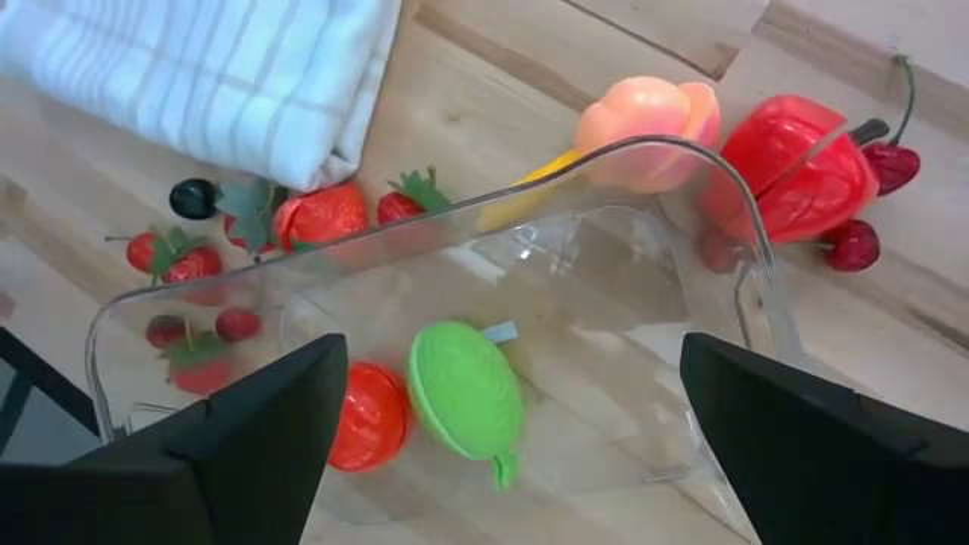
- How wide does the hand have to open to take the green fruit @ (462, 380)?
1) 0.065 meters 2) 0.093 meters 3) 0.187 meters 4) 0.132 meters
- 1
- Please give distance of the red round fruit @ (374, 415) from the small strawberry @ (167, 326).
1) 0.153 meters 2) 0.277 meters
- 1
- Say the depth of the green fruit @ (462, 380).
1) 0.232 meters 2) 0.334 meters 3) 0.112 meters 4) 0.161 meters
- 1
